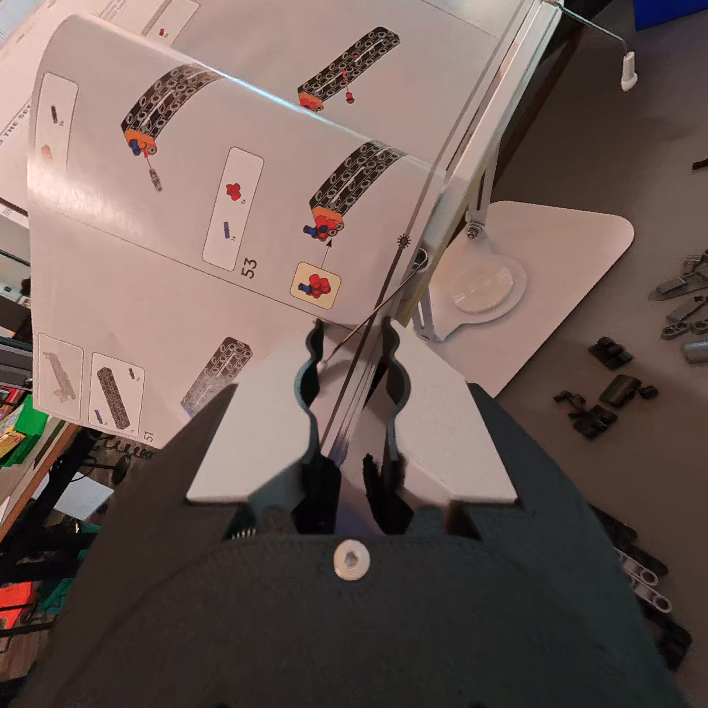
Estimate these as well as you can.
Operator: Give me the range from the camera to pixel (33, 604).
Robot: Estimated at 2387 millimetres.
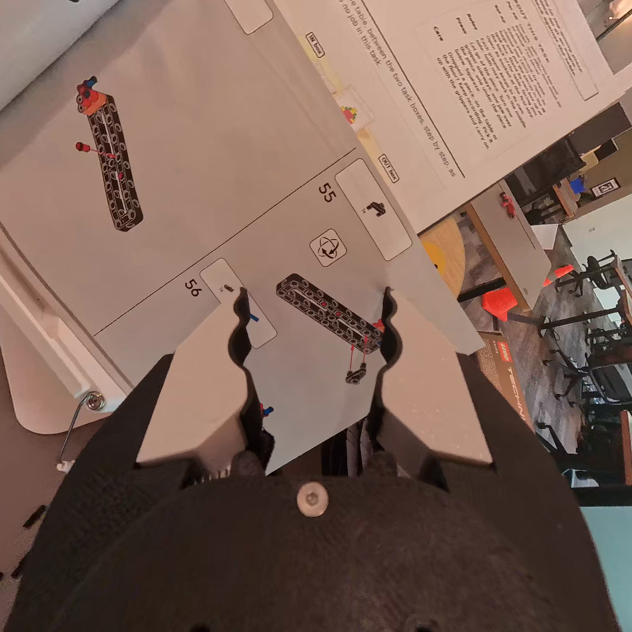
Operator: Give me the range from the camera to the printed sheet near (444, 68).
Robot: Estimated at 150 millimetres.
